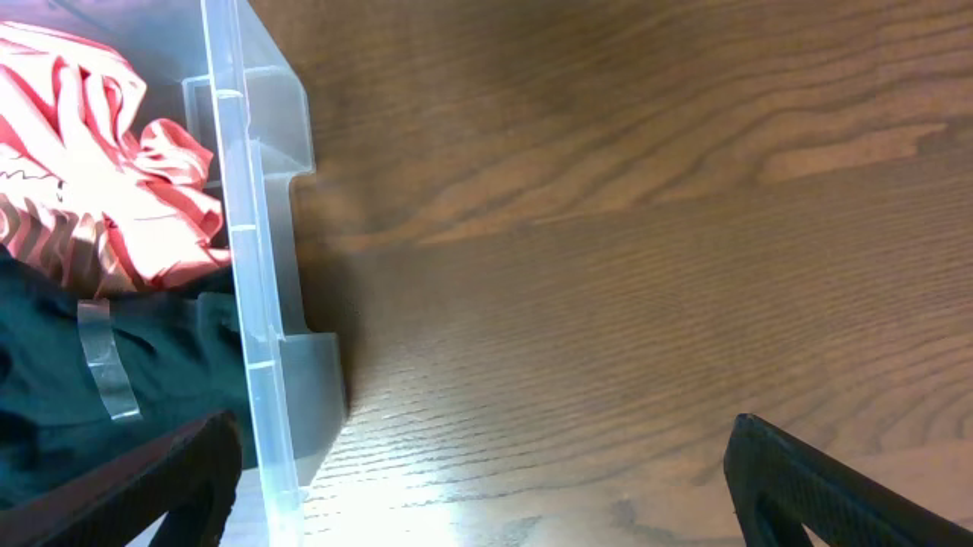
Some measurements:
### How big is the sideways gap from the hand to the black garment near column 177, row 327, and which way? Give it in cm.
Left 14.6 centimeters

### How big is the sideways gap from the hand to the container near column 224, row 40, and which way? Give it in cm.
Left 10.0 centimeters

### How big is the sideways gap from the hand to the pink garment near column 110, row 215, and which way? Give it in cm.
Left 19.5 centimeters

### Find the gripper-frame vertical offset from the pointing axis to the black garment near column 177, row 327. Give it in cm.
Down 5.0 centimeters

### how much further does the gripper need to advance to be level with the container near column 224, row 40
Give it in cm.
13.5 centimeters

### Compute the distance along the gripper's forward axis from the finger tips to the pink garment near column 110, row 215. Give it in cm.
17.1 centimeters

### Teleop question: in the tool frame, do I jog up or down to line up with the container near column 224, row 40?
Up

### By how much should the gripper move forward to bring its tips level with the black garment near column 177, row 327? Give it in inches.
5.1 inches

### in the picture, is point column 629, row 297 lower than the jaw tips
No

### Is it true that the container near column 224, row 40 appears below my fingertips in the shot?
No

